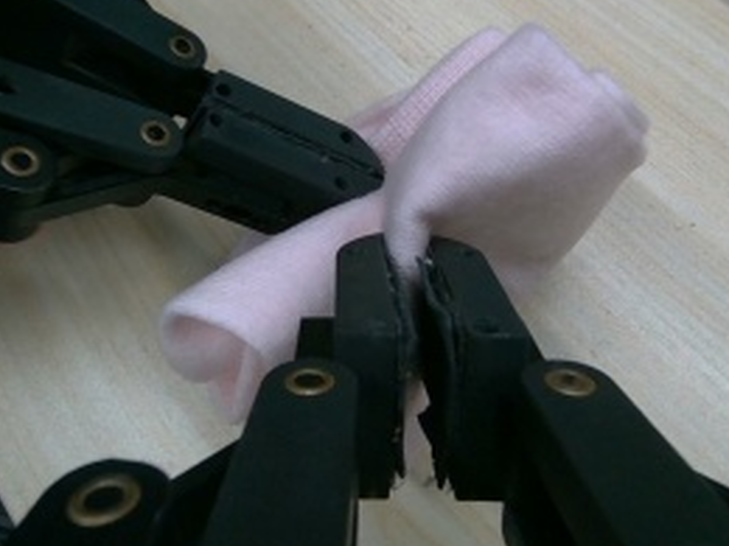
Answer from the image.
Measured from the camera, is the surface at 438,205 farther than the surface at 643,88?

No

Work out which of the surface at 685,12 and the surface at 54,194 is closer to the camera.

The surface at 54,194

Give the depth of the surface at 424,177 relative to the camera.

89 mm

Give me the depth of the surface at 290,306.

93 mm

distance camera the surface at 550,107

85 mm

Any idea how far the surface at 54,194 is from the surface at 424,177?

61 mm

